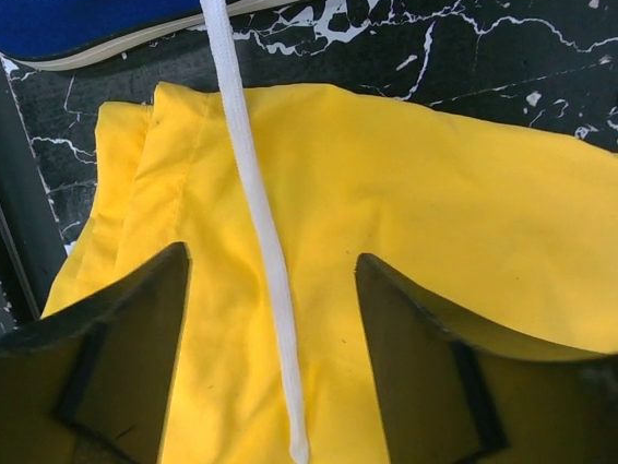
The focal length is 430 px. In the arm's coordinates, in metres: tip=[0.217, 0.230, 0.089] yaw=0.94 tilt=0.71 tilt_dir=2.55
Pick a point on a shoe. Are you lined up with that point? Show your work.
Shoe: pixel (61, 6)
Where the gripper would land, going straight down: (273, 234)
Error right in the picture ≈ -0.078 m
Error up in the picture ≈ 0.094 m
Picture right, in the arm's axes = (cos(yaw), sin(yaw)) = (cos(0.94), sin(0.94)) = (0.590, 0.808)
Picture up, in the arm's axes = (-sin(yaw), cos(yaw)) = (-0.808, 0.590)
Move = error right * picture right + error up * picture up = -0.078 * (0.590, 0.808) + 0.094 * (-0.808, 0.590) = (-0.122, -0.008) m
Goal = tip + move = (0.217, 0.230) + (-0.122, -0.008) = (0.095, 0.222) m
Length of the move = sqrt((-0.122)^2 + (-0.008)^2) = 0.122 m
Lined up (within 0.02 m)? 0.122 >= 0.02, so no
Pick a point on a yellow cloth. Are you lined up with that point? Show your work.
Yellow cloth: pixel (495, 215)
Where the gripper would land, going straight down: (273, 234)
Error right in the picture ≈ 0.097 m
Error up in the picture ≈ 0.009 m
Picture right, in the arm's axes = (cos(yaw), sin(yaw)) = (cos(0.94), sin(0.94)) = (0.590, 0.808)
Picture up, in the arm's axes = (-sin(yaw), cos(yaw)) = (-0.808, 0.590)
Move = error right * picture right + error up * picture up = 0.097 * (0.590, 0.808) + 0.009 * (-0.808, 0.590) = (0.050, 0.084) m
Goal = tip + move = (0.217, 0.230) + (0.050, 0.084) = (0.267, 0.314) m
Length of the move = sqrt(0.050^2 + 0.084^2) = 0.098 m
Lined up (within 0.02 m)? 0.098 >= 0.02, so no
